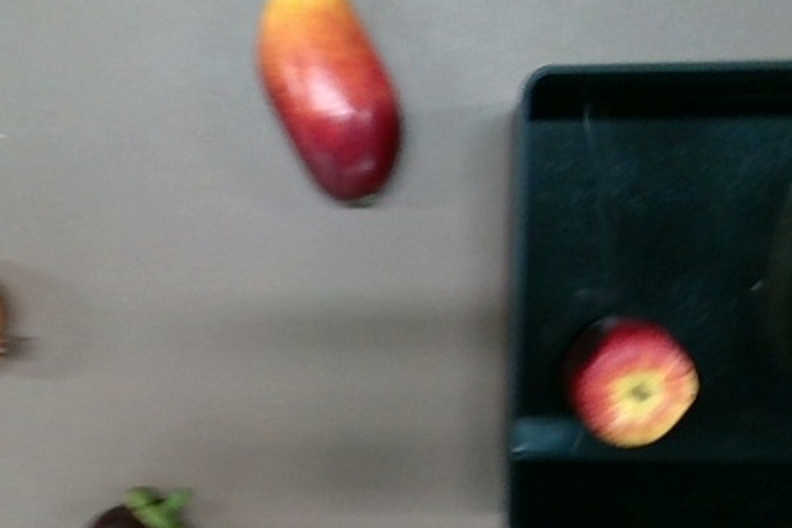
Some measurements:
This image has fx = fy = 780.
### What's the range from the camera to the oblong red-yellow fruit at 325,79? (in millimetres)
Roughly 398 millimetres.

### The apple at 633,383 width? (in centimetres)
Something like 7.0 centimetres.

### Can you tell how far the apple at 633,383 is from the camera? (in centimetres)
Somewhere near 41.8 centimetres.

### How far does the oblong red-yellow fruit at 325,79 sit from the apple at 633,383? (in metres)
About 0.230 metres.

